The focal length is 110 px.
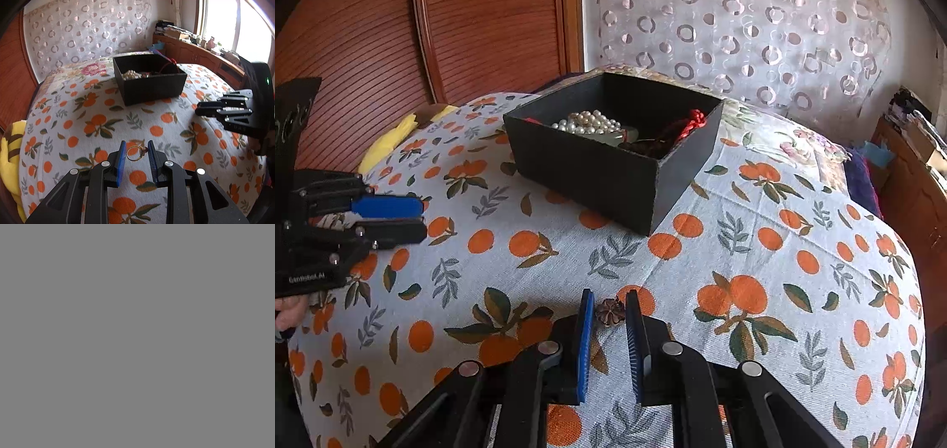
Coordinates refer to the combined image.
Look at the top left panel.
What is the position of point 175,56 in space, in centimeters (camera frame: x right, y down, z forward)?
(64.7, -102.0, 149.5)

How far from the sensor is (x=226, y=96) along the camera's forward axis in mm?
156

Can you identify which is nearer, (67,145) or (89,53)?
(67,145)

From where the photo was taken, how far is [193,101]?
0.698 ft

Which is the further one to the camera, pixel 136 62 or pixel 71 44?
pixel 71 44

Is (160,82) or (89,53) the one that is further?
(89,53)

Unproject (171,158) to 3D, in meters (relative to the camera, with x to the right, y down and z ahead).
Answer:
(0.048, 0.057, 0.134)

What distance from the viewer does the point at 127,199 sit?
98 millimetres

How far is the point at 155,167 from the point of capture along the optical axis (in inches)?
3.06

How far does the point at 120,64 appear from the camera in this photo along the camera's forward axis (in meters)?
0.241

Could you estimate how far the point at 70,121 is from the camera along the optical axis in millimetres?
170

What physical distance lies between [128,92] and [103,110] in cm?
5.8

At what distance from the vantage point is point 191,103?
20.7 centimetres

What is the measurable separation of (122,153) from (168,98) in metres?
0.160

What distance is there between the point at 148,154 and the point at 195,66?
16.76 inches

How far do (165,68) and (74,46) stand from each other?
6.333 feet

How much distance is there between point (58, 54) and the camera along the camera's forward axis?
4.071 ft

